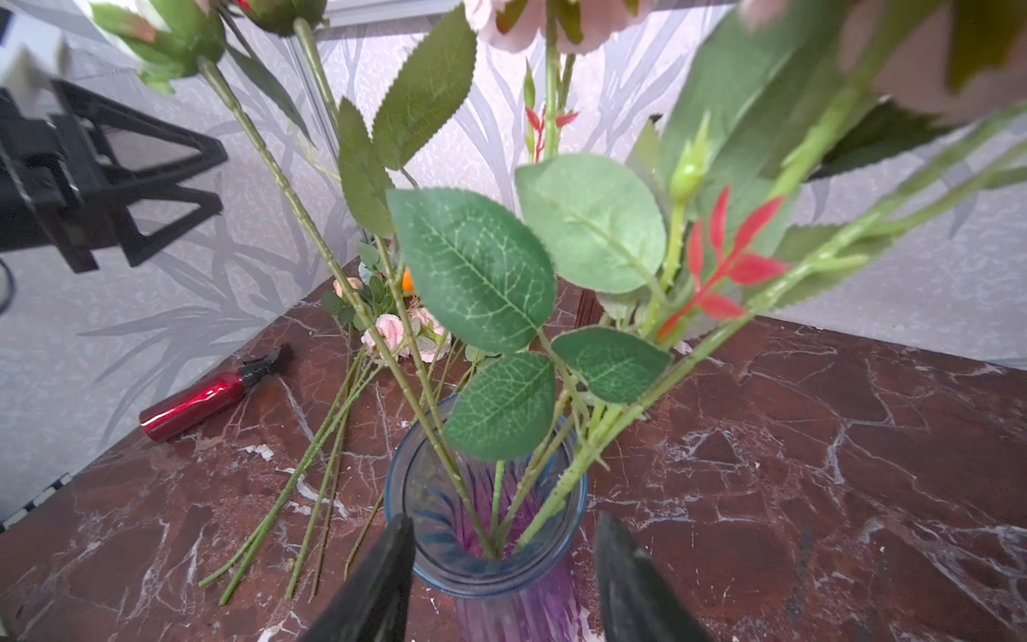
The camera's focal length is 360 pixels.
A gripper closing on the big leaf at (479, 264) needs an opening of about 35 millimetres.
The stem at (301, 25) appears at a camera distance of 163 millimetres.
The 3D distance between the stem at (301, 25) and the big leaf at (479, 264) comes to 154 millimetres.
